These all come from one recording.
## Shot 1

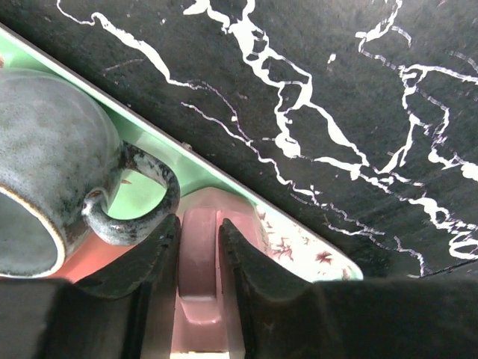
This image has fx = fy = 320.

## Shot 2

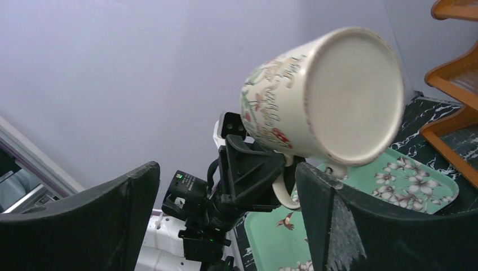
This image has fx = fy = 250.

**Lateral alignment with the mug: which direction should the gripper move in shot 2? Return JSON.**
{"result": "right"}

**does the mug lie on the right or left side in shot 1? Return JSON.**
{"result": "left"}

